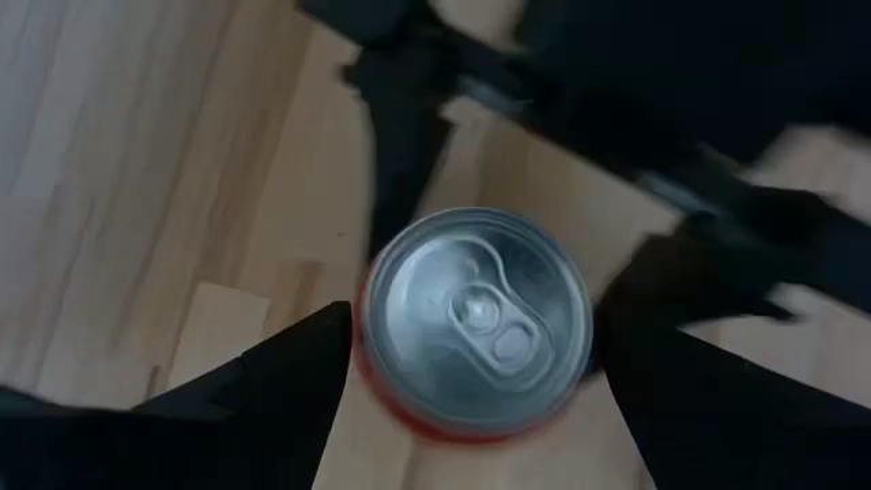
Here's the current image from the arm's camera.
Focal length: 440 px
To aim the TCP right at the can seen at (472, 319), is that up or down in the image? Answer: Up.
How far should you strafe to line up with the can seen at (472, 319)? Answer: 3 millimetres to the left.
